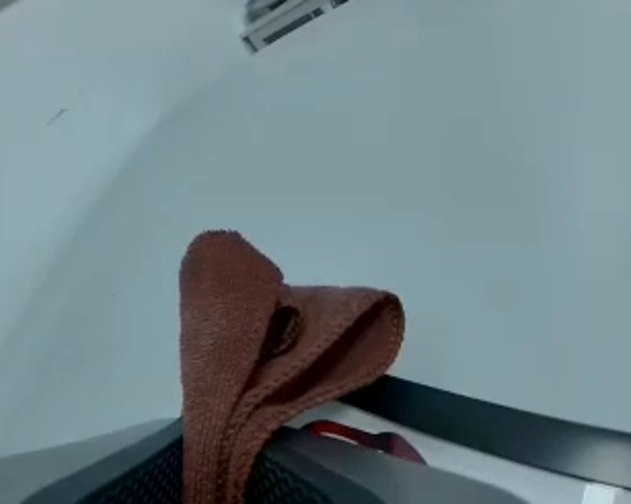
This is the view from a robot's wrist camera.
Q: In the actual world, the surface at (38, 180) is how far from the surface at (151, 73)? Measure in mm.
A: 511 mm
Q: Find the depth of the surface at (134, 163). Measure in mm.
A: 667 mm
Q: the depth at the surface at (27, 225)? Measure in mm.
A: 514 mm
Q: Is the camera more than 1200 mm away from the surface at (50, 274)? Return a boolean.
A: false
